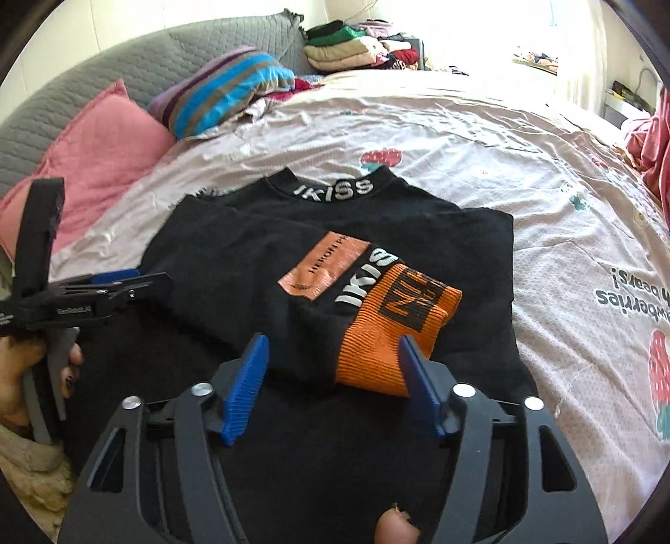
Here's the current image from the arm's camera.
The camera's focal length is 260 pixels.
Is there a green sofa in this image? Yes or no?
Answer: no
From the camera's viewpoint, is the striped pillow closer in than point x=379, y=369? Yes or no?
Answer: no
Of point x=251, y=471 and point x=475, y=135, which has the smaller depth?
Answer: point x=251, y=471
